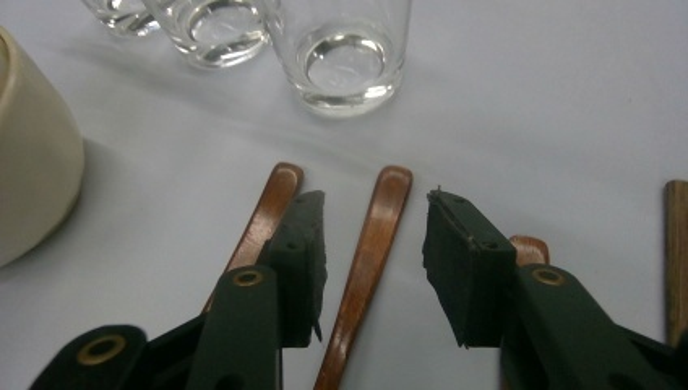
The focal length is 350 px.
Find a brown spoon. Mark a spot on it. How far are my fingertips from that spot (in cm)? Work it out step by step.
Where the fingertips would meet: pixel (372, 216), depth ≈ 11.2 cm
Brown spoon: pixel (395, 179), depth ≈ 15.8 cm
Forward = object depth - fingertip depth = 15.8 - 11.2 = 4.6 cm
Right of the fingertips ≈ 1.4 cm
Down from the fingertips ≈ -1.4 cm
Straight-line distance = √(forward² + right² + down²) = √(4.6² + 1.4² + (-1.4)²) = 5.0 cm
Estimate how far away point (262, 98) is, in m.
0.199
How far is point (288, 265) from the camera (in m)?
0.074
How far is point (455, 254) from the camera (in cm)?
8.2
